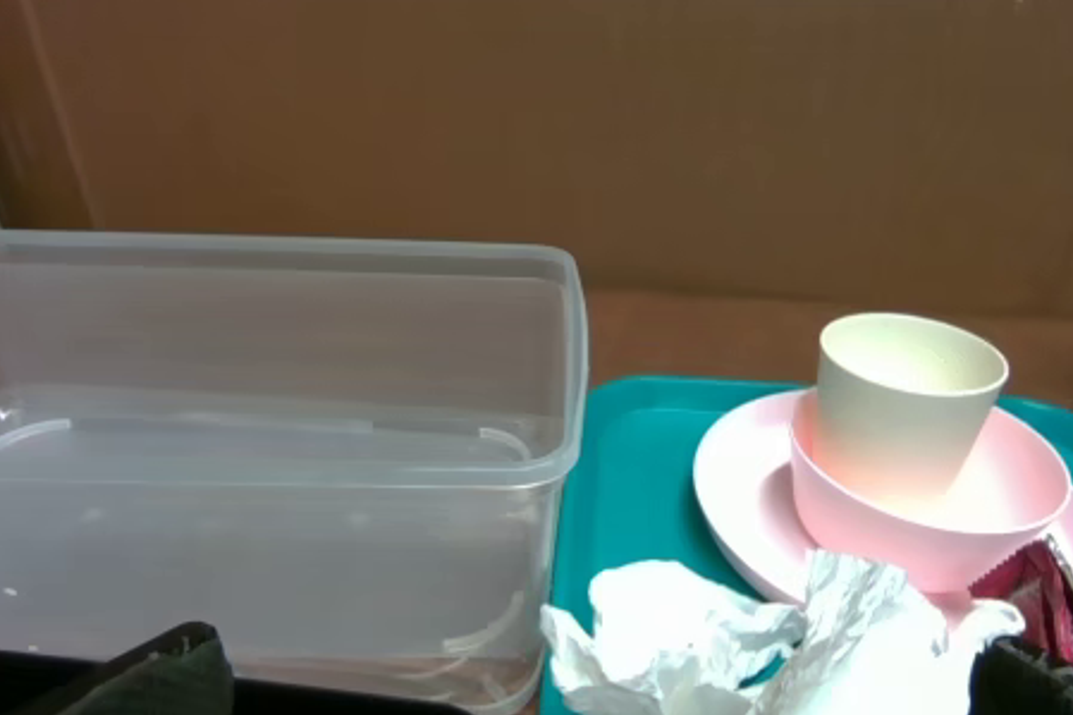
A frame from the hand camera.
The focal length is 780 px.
1. Estimate how far from the lens the teal tray is. In centimetres, please. Answer in a sentence.
It's roughly 37.1cm from the lens.
2. Quick check: width of the small white cup (centimetres)? Answer in a sentence.
It's about 6.7cm across.
3. need distance the pink bowl near (949, 536) to the small white cup near (906, 355)
In centimetres, please. Tell me briefly.
Roughly 9.2cm.
